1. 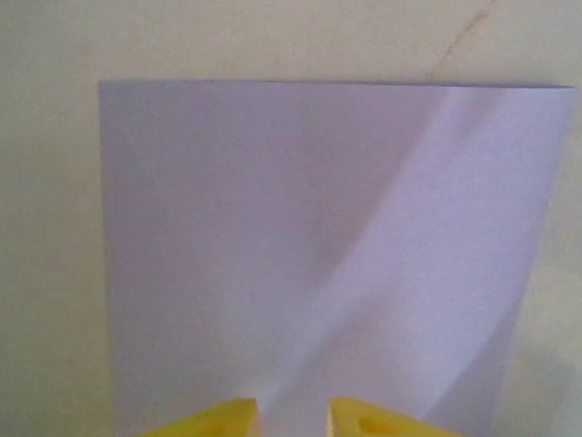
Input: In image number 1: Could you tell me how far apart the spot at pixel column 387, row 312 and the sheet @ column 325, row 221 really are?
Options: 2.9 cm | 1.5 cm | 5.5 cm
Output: 2.9 cm
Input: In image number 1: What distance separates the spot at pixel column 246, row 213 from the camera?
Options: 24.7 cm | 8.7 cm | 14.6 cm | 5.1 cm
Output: 8.7 cm
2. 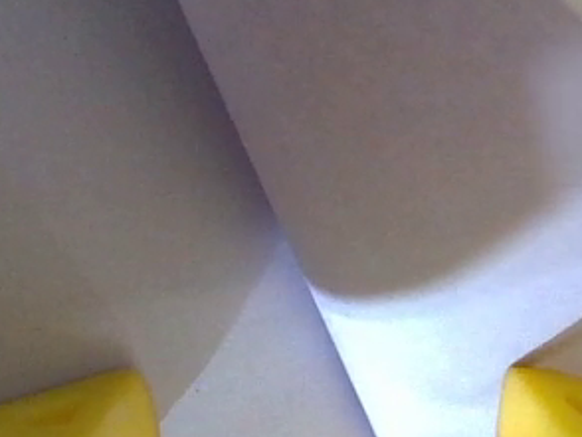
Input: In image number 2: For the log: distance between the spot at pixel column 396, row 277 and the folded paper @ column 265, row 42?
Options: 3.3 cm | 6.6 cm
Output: 3.3 cm
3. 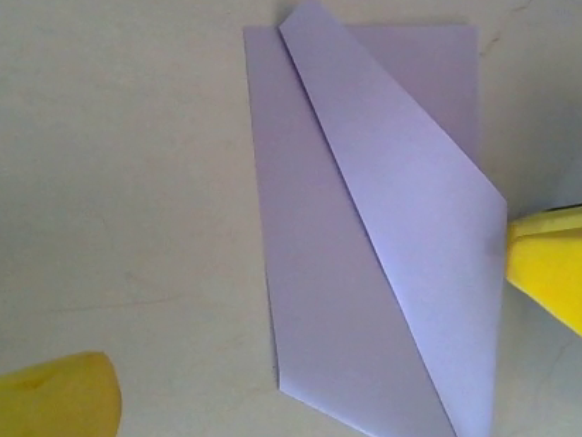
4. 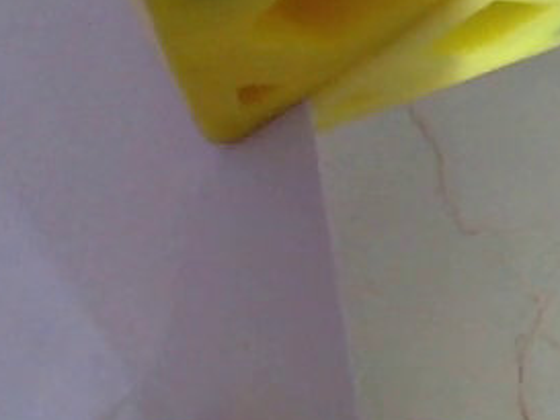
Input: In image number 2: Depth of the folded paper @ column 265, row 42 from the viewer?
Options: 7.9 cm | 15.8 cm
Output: 7.9 cm
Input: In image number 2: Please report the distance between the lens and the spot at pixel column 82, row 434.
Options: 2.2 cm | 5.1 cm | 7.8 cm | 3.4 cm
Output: 7.8 cm
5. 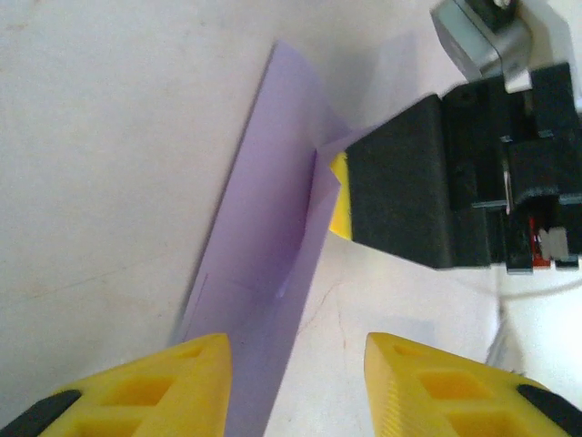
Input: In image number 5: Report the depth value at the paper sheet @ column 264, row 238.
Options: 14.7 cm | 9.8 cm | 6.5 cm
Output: 14.7 cm
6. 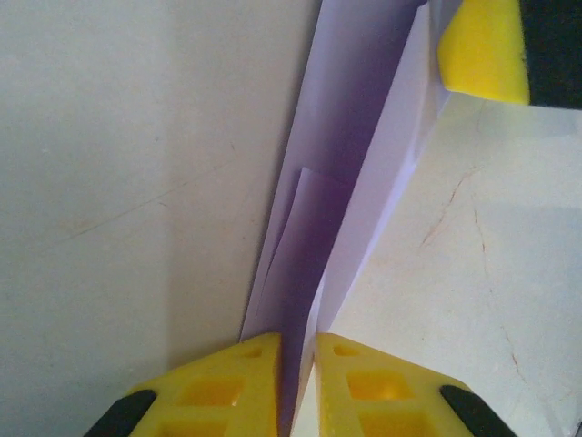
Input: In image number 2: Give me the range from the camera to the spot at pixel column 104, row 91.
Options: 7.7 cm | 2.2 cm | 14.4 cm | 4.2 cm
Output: 7.7 cm
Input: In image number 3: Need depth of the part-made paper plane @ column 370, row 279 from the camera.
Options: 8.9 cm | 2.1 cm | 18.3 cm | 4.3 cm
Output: 18.3 cm
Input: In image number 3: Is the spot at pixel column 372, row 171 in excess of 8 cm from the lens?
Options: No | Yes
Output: Yes
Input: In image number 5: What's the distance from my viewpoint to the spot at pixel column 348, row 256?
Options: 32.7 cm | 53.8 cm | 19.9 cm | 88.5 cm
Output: 19.9 cm
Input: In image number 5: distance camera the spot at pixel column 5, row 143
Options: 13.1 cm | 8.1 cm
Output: 8.1 cm
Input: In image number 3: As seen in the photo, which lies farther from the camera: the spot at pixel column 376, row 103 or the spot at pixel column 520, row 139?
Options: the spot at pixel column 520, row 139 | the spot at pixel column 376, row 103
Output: the spot at pixel column 520, row 139
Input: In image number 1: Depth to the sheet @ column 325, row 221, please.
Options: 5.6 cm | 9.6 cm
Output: 9.6 cm
